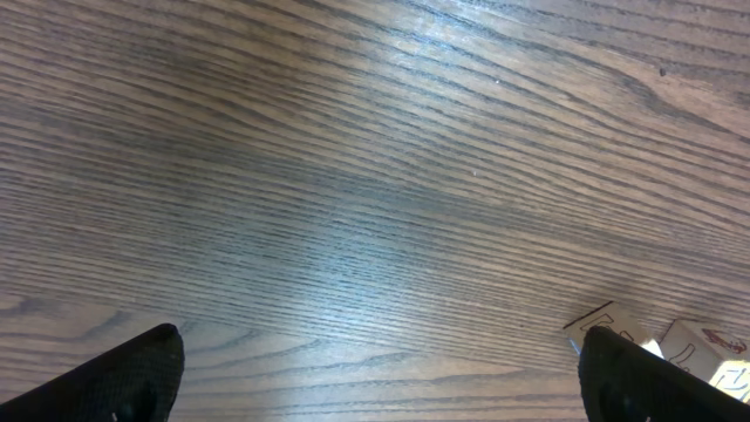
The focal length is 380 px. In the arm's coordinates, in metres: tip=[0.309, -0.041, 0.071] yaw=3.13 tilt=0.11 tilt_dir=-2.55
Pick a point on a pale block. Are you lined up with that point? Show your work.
Pale block: pixel (611, 317)
Spot straight below the gripper: (359, 217)
Offset right in the image ≈ 0.130 m
Offset up in the image ≈ -0.057 m
Image right, in the arm's axes = (cos(yaw), sin(yaw)) = (cos(3.13), sin(3.13)) = (-1.000, 0.012)
Image up, in the arm's axes = (-sin(yaw), cos(yaw)) = (-0.012, -1.000)
Move = offset right · image right + offset up · image up = 0.130 · (-1.000, 0.012) + (-0.057) · (-0.012, -1.000) = (-0.129, 0.059) m
Target = tip + move = (0.309, -0.041) + (-0.129, 0.059) = (0.180, 0.018) m
Length of the move = √((-0.129)² + 0.059²) = 0.142 m
Lined up (within 0.02 m)? 0.142 ≥ 0.02, so no
